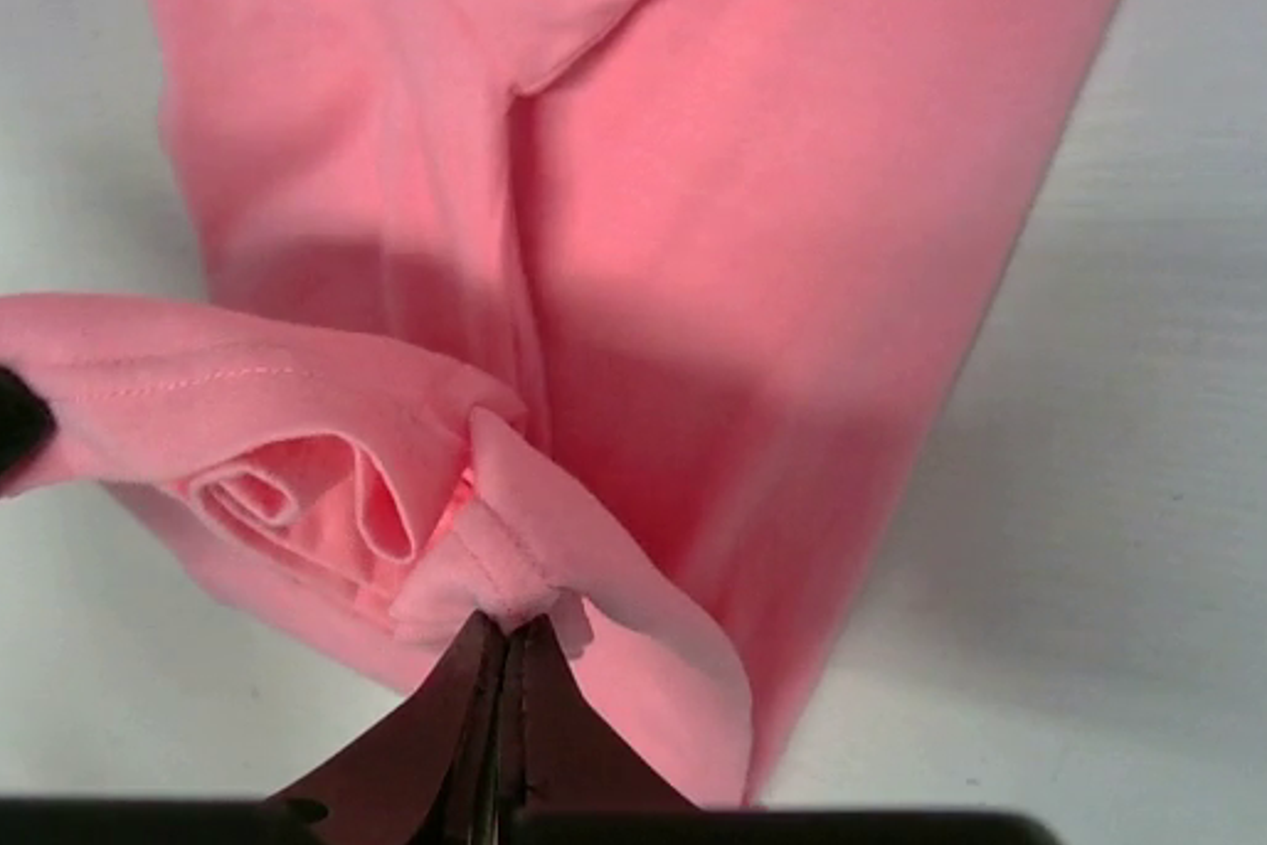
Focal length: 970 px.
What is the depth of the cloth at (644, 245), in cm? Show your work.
Real size ≈ 19.5 cm
Edges: (156, 24), (948, 384)
Size in pixels = √((948 − 156)² + (384 − 24)²) = 870 px
Distance = focal length × real size ÷ size in pixels = 970 × 19.5 ÷ 870 = 21.7 cm
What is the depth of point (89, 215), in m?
0.283
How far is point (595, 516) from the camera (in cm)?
15.4
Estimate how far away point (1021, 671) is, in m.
0.215
